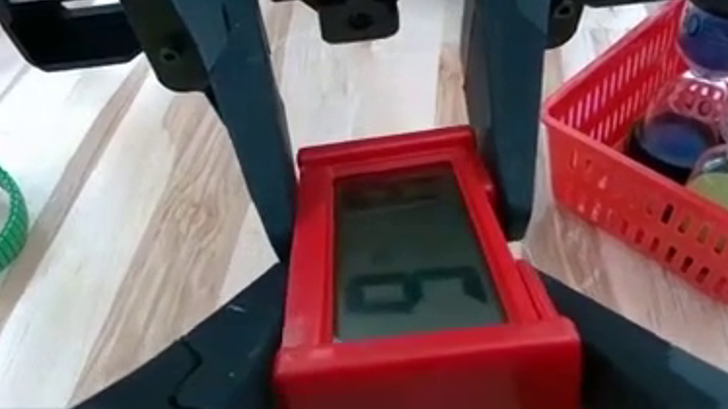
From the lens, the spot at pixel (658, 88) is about 338 millimetres away.
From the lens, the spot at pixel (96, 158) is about 339 millimetres away.
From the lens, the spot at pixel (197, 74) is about 157 millimetres away.
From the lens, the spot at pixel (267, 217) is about 107 millimetres away.
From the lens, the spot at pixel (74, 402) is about 248 millimetres away.
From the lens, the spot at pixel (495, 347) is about 75 millimetres away.
